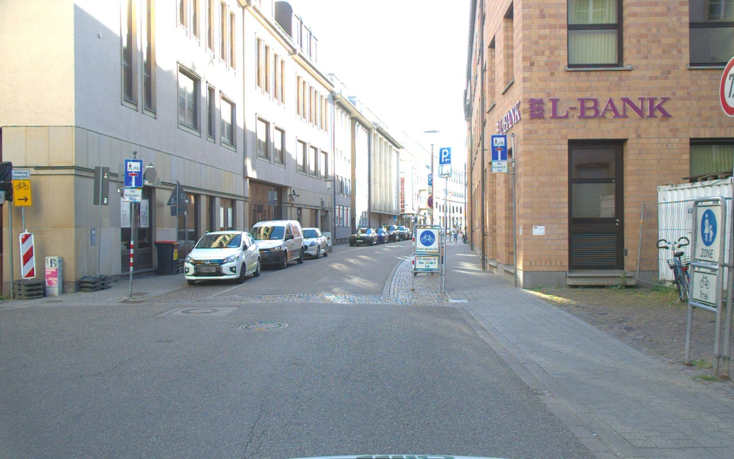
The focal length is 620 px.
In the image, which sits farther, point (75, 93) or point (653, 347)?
point (75, 93)

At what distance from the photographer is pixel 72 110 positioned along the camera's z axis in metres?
15.4

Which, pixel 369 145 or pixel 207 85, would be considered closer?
pixel 207 85

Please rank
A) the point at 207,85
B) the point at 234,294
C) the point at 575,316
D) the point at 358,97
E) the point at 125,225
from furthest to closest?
the point at 358,97 → the point at 207,85 → the point at 125,225 → the point at 234,294 → the point at 575,316

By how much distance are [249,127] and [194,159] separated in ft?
25.4

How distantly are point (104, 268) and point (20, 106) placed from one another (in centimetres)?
444

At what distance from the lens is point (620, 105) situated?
50.5ft

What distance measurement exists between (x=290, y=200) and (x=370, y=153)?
1144 inches

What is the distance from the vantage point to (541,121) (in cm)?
1544

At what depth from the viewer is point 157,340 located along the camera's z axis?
8.38 meters

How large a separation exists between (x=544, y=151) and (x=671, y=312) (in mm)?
5798

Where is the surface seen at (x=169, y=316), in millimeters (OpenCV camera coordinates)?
(-3578, 1511, 10834)

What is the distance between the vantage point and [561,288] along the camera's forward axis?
48.8ft

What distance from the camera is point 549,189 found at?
15.5m

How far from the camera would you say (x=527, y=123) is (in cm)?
1547

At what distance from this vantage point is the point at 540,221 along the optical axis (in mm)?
15482

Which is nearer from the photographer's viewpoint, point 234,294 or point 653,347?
point 653,347

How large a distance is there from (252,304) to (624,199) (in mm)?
9661

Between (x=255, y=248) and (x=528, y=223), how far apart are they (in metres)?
8.93

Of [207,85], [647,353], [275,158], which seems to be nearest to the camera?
[647,353]

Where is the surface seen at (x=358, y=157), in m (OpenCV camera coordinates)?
(-1.45, -6.50, 61.31)

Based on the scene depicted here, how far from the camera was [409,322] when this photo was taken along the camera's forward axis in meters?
10.1

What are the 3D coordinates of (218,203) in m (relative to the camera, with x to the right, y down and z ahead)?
(-6.66, -0.92, 26.58)
